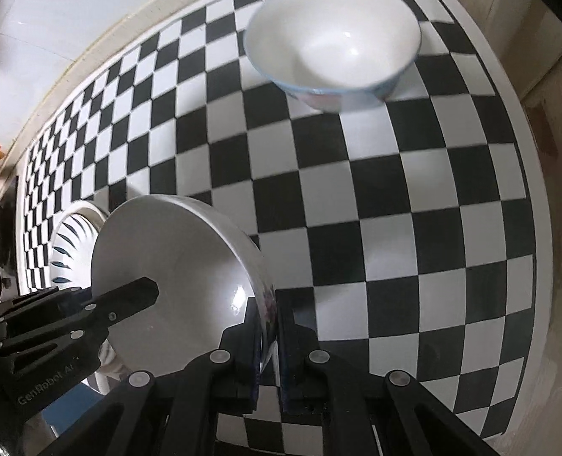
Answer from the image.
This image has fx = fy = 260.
nearer the camera? the spot at (149,237) or the spot at (384,148)
the spot at (149,237)
Which is farther away in this picture, the spot at (447,306) or the spot at (53,175)?
the spot at (53,175)
Is the gap between the camera and the spot at (354,147) smaller than 100 mm?
no
I'd like the distance from the camera to the spot at (405,297). Measure in mm.
165 mm
